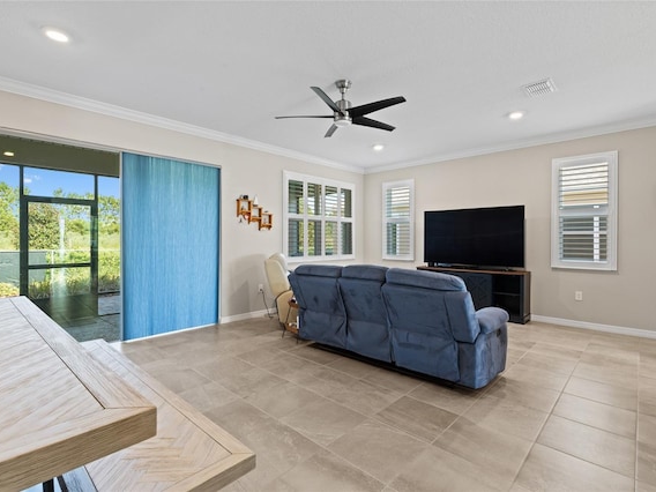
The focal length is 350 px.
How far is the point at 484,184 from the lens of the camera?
5.79m

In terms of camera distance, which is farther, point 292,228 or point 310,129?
point 292,228

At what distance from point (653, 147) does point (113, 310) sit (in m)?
8.35

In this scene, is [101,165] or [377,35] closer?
[377,35]

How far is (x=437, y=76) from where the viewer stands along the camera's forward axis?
10.8 ft

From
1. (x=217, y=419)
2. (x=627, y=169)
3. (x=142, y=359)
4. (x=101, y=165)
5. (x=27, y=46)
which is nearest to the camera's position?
(x=217, y=419)

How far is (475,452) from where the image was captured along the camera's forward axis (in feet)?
6.64

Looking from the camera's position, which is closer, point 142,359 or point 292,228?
point 142,359

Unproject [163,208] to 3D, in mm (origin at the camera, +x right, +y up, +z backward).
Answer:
(-2149, 492, -4668)

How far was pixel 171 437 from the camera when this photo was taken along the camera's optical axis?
963 mm

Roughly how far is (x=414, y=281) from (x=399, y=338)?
2.03 ft

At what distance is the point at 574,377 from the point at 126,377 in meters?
3.53

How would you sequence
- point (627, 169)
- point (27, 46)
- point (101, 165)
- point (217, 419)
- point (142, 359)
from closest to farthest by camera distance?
point (217, 419) → point (27, 46) → point (142, 359) → point (627, 169) → point (101, 165)

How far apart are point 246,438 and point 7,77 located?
405 centimetres

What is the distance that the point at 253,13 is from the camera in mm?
2449

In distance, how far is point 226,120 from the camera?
4615 mm

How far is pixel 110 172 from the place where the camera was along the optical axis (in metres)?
6.00

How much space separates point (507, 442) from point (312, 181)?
5.30 meters

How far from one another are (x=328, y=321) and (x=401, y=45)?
2.68 m

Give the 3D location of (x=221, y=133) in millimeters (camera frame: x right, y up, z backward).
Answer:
(-1548, 1643, -5153)

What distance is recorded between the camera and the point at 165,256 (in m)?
4.69

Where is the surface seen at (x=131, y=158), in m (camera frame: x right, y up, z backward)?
(-2.42, 1.08, -4.41)

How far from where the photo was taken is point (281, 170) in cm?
604
